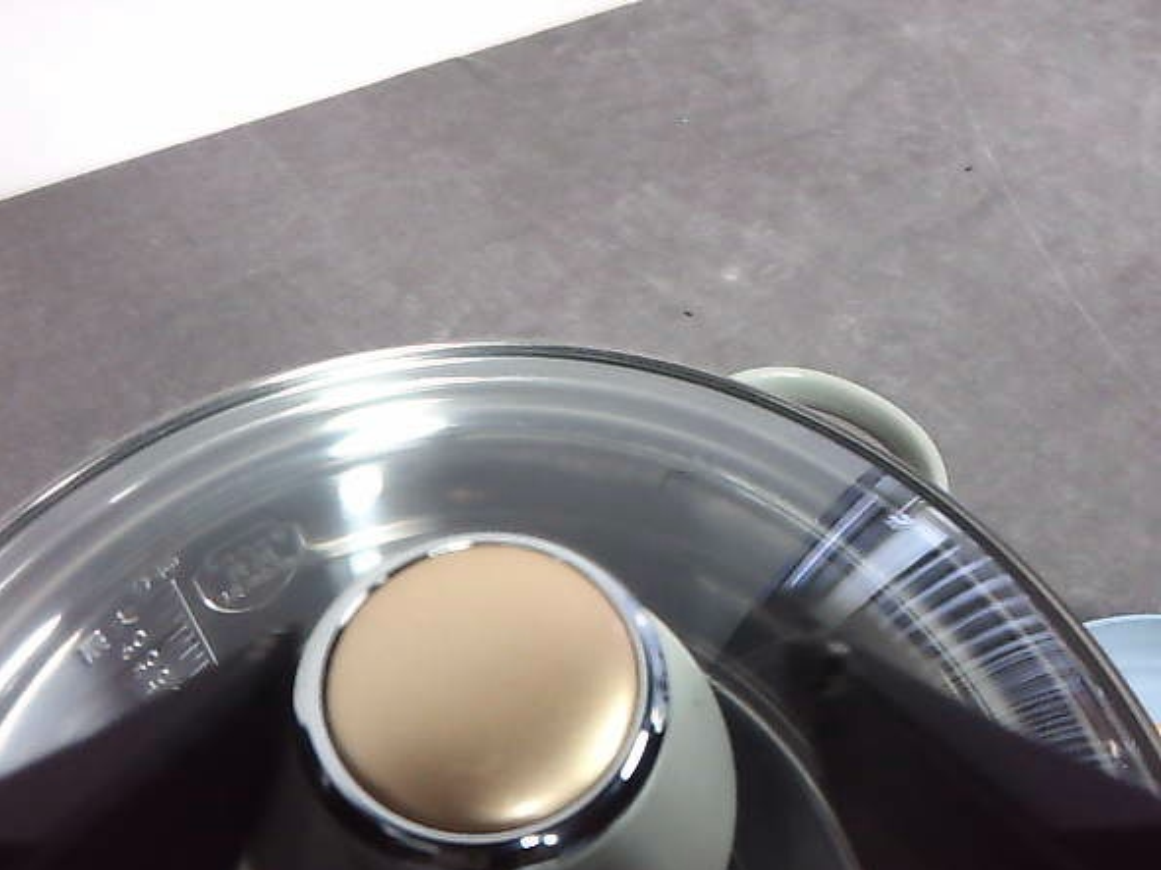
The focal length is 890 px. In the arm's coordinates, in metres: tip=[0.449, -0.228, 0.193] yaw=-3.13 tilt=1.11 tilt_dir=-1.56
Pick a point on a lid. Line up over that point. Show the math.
Lid: at (753, 525)
Spot straight below the gripper: (546, 652)
Offset right in the image ≈ 0.049 m
Offset up in the image ≈ 0.064 m
Image right, in the arm's axes = (cos(yaw), sin(yaw)) = (cos(-3.13), sin(-3.13)) = (-1.000, -0.012)
Image up, in the arm's axes = (-sin(yaw), cos(yaw)) = (0.012, -1.000)
Move = offset right · image right + offset up · image up = 0.049 · (-1.000, -0.012) + 0.064 · (0.012, -1.000) = (-0.048, -0.065) m
New position = tip + move = (0.449, -0.228) + (-0.048, -0.065) = (0.401, -0.293) m
Distance to move = √((-0.048)² + (-0.065)²) = 0.081 m
Lined up to begin with (within 0.02 m)? 0.081 ≥ 0.02, so no
